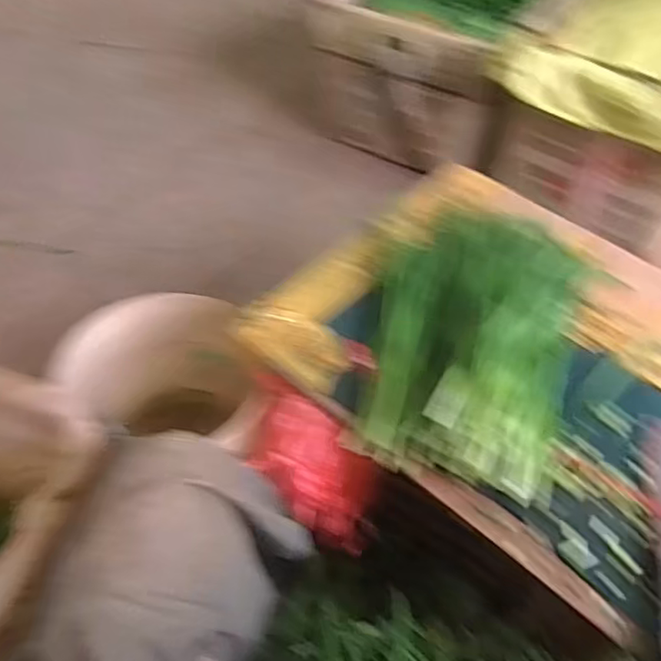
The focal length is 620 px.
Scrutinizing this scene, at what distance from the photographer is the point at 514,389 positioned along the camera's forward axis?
0.643 metres

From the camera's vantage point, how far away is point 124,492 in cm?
48.1

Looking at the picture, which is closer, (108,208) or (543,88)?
(543,88)

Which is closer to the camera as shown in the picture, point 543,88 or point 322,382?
point 322,382

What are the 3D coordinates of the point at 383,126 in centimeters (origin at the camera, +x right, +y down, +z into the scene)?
(13.2, -51.3, 155.3)

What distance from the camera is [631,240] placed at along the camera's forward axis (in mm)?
1343

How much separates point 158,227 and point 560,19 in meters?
0.976

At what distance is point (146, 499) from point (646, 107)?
3.572ft

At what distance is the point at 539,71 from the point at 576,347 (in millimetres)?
694

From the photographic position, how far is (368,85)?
5.003 ft

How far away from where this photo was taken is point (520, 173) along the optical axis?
1.409 m

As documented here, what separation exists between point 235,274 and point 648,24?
1.011m

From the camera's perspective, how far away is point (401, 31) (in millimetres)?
1371

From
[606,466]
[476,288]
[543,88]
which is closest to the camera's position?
[606,466]

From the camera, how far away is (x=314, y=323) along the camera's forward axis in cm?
74.4

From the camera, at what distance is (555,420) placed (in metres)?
0.680

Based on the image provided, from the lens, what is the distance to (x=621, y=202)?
1329 millimetres

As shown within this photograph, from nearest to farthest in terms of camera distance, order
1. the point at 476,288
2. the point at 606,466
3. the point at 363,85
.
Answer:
the point at 606,466, the point at 476,288, the point at 363,85

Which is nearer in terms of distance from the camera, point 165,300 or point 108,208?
point 165,300

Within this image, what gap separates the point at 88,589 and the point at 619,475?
524 millimetres

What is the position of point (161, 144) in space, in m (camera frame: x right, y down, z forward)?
(-0.439, -0.485, 1.609)

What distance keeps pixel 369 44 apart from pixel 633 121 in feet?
2.046

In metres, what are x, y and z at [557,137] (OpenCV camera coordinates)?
(0.494, -0.420, 1.344)
